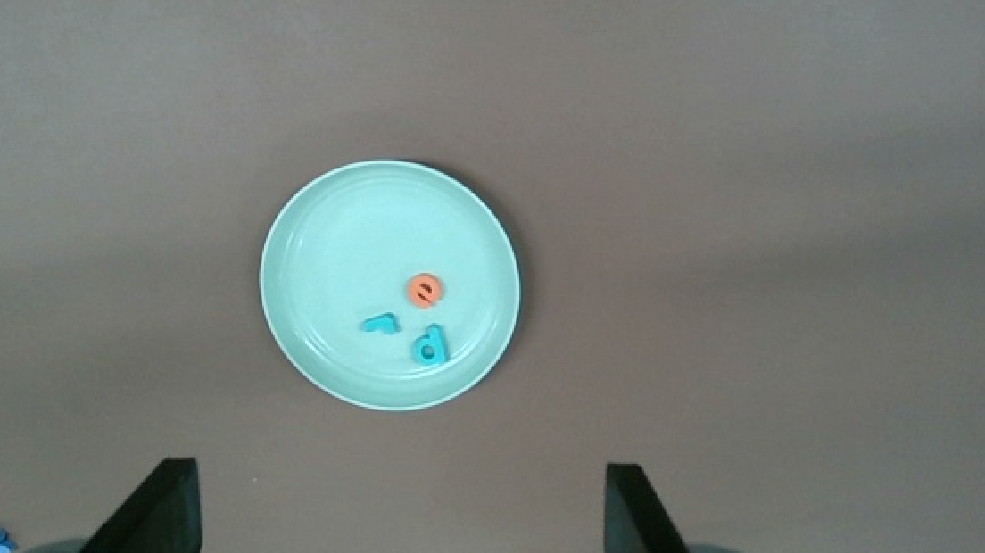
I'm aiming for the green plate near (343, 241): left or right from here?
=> left
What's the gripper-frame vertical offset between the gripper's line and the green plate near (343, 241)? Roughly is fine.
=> up: 5 mm
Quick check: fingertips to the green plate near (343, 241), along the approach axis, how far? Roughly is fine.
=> about 377 mm
